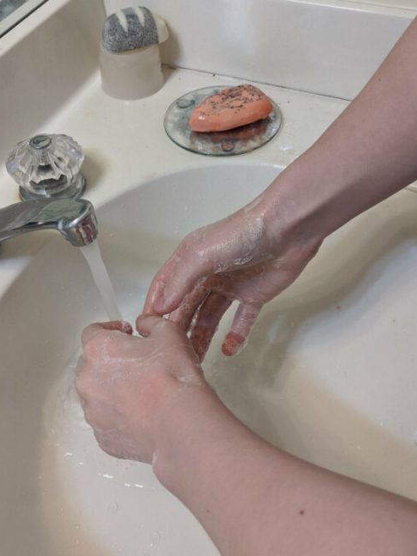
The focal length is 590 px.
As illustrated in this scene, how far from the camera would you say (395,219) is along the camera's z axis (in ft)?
1.60

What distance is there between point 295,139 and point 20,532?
1.34 feet

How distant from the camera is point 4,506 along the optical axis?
41 cm

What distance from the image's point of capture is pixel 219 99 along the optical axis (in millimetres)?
574

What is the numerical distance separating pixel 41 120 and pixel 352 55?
31cm

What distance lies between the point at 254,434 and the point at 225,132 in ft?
1.13

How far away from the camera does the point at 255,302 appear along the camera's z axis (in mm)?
504

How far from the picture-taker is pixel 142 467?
1.58ft

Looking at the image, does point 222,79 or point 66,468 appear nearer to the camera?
point 66,468

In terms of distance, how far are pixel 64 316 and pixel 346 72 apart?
1.18 ft

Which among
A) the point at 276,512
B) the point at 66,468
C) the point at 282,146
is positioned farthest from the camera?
the point at 282,146

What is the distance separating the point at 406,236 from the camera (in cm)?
48

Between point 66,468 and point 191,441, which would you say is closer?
point 191,441

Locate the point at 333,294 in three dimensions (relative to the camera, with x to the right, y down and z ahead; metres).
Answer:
(0.11, 0.02, 0.54)

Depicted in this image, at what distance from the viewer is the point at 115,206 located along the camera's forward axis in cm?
54

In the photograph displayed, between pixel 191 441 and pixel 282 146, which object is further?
pixel 282 146

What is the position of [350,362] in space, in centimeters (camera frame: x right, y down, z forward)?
(12, 7, 51)

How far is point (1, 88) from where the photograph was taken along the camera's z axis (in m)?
0.53

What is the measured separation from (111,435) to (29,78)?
36cm

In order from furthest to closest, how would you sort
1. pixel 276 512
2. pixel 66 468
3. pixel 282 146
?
pixel 282 146 > pixel 66 468 > pixel 276 512

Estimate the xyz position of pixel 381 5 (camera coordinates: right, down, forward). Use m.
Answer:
(0.16, -0.25, 0.53)

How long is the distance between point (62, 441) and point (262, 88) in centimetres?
40

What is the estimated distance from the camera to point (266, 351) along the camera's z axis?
21.6 inches
